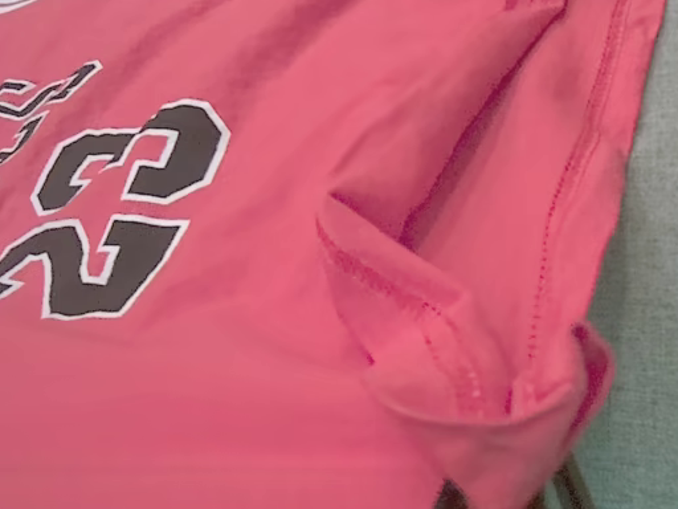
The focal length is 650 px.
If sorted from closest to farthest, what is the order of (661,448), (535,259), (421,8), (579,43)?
(661,448) → (535,259) → (579,43) → (421,8)

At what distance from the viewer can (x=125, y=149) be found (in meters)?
0.269

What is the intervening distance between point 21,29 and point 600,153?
0.993 ft

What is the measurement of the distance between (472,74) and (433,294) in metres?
0.093

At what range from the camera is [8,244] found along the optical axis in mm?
267

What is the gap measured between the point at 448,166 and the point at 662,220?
0.068 metres

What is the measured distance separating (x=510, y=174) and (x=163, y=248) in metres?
0.111

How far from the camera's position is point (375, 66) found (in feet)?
0.804

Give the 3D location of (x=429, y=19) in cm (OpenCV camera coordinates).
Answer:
(3.3, -8.3, 25.0)

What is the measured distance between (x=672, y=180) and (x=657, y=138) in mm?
16

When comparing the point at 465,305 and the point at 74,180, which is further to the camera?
the point at 74,180

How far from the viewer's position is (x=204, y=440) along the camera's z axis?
17.0 centimetres

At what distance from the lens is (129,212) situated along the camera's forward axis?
24.6 cm

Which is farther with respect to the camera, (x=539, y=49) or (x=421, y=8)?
(x=421, y=8)

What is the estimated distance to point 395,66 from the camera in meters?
0.240

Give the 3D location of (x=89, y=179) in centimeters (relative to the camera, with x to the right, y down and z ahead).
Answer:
(-8.6, -2.4, 26.8)

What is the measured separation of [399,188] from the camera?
0.193 metres

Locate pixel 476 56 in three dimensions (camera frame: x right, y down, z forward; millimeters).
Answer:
(43, -62, 215)

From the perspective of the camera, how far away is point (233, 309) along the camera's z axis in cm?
19.8

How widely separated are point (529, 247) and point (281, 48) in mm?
145

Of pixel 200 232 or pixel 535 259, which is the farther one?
pixel 200 232

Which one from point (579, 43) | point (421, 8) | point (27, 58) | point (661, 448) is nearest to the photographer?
point (661, 448)

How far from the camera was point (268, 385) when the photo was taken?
168 millimetres
